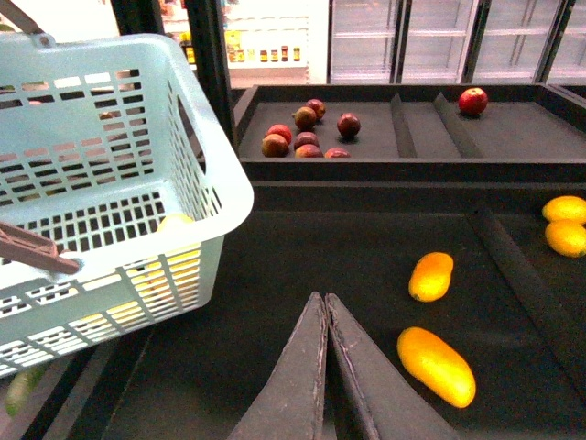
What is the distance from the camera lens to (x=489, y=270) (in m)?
0.683

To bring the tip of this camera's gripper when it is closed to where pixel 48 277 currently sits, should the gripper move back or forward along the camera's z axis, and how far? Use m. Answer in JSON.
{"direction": "forward", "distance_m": 0.093}

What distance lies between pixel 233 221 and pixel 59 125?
11.78 inches

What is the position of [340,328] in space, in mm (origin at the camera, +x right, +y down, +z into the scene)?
(11, 23, 82)

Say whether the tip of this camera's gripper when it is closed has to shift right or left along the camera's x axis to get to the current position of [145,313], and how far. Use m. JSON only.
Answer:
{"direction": "left", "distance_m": 0.144}

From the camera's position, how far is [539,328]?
1.869 feet

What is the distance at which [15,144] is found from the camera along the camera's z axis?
399 millimetres

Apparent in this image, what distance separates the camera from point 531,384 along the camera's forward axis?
503 mm

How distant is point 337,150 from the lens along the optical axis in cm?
97.6

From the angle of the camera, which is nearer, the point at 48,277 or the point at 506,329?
the point at 48,277

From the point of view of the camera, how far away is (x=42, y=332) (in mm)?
274

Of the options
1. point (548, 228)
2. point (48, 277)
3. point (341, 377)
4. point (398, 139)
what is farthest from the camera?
point (398, 139)

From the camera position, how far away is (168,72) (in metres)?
0.388

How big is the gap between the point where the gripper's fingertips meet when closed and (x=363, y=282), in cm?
58.6

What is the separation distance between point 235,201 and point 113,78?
25.7cm

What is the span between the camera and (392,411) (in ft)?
0.201

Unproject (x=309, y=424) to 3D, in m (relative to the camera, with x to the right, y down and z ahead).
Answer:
(0.003, 0.032, 0.059)

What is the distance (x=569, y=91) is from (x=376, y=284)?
1.261 metres

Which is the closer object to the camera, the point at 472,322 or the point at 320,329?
the point at 320,329

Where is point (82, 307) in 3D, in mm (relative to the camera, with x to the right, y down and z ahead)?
(-157, 62, 269)

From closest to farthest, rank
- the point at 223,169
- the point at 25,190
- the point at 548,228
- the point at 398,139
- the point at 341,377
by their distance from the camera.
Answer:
the point at 341,377 → the point at 223,169 → the point at 25,190 → the point at 548,228 → the point at 398,139

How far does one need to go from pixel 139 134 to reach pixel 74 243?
157 mm

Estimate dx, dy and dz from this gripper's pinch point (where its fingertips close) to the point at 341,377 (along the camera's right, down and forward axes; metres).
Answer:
(0.002, 0.010, -0.023)

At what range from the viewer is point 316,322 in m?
0.084

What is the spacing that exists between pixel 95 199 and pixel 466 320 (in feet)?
1.920

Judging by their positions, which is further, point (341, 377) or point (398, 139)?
point (398, 139)

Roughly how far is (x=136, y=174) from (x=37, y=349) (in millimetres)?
260
